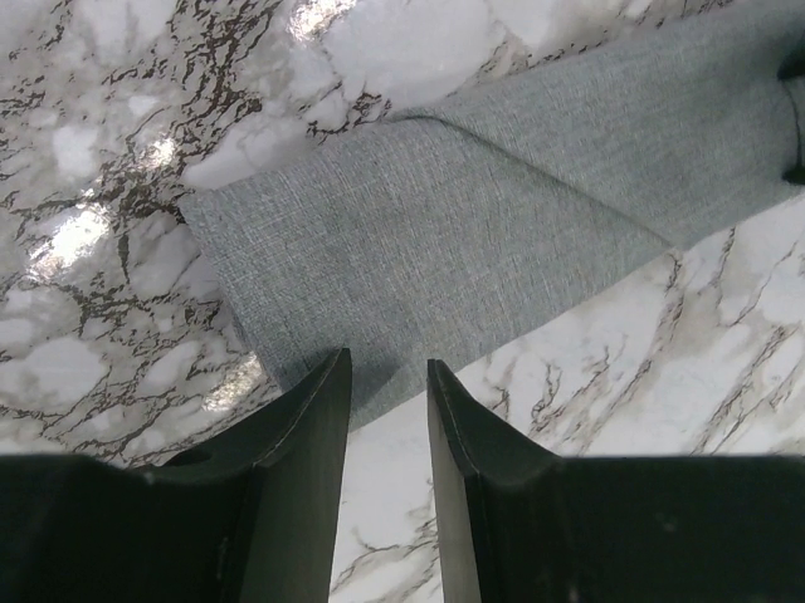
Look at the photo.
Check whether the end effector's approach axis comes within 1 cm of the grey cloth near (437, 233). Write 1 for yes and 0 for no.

0

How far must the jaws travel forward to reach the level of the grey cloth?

4.1 cm.

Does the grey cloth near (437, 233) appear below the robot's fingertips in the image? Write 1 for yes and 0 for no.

0.

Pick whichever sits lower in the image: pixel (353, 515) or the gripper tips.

Pixel (353, 515).

